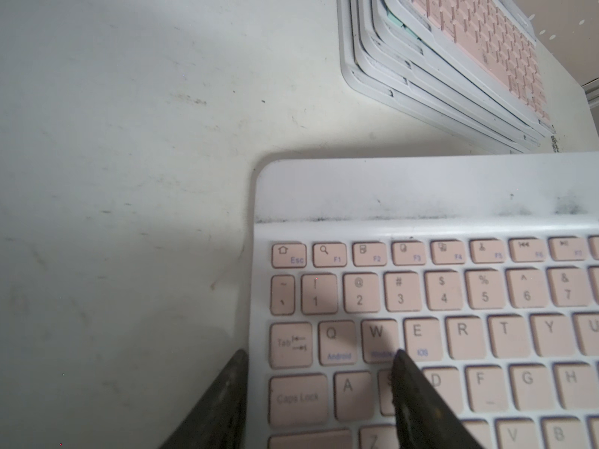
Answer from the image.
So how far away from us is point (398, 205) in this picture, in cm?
About 10.5 centimeters
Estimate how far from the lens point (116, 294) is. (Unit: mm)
About 84 millimeters
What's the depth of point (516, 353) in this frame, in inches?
About 3.5 inches
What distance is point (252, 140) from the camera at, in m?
About 0.116 meters
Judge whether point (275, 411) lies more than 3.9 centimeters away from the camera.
Yes
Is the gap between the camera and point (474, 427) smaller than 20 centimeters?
Yes
